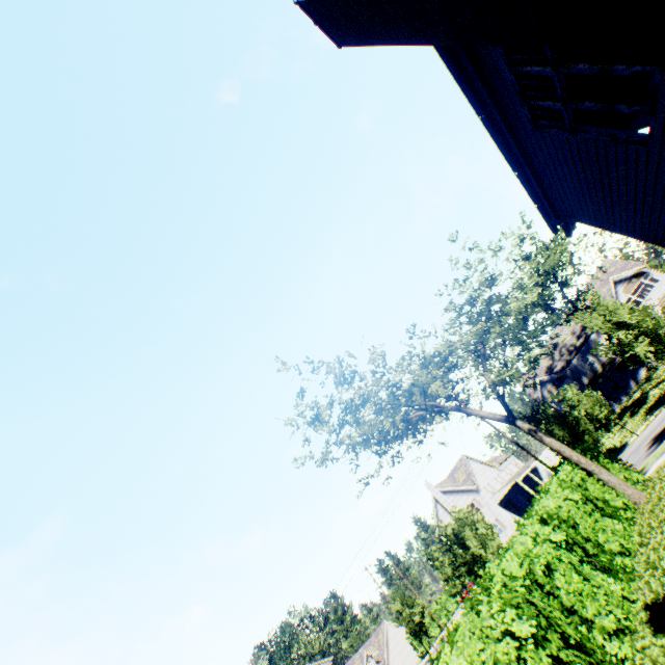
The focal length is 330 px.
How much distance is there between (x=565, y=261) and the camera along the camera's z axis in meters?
32.7

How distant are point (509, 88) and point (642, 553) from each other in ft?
39.1

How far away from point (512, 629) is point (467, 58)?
9559 millimetres

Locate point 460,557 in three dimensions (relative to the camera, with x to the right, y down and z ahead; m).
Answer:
(9.52, 16.68, 24.66)

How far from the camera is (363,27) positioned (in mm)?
4898

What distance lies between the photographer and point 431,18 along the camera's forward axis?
4.06 metres

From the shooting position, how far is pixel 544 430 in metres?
20.5

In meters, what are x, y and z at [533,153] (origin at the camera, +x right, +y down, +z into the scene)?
(4.69, -4.18, 7.76)

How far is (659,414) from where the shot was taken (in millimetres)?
25641

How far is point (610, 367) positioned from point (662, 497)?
1484 inches

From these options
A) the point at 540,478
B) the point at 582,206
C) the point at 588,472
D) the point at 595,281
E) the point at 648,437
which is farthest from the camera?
the point at 540,478

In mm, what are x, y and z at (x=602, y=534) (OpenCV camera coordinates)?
(7900, 5921, 9742)

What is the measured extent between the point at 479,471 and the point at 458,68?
57825 millimetres

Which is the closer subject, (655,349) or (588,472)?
(588,472)

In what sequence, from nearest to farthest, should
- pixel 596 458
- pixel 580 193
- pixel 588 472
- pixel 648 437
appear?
pixel 580 193 < pixel 588 472 < pixel 596 458 < pixel 648 437

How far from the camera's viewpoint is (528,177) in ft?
28.1

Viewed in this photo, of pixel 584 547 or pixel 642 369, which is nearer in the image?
pixel 584 547

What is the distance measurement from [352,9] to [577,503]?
14.5 meters

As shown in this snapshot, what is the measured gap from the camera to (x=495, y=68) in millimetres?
5449

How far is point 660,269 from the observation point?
6981 cm

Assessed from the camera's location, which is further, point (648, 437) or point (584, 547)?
point (648, 437)

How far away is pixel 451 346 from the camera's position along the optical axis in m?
19.7

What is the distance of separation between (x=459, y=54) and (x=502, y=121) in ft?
6.94
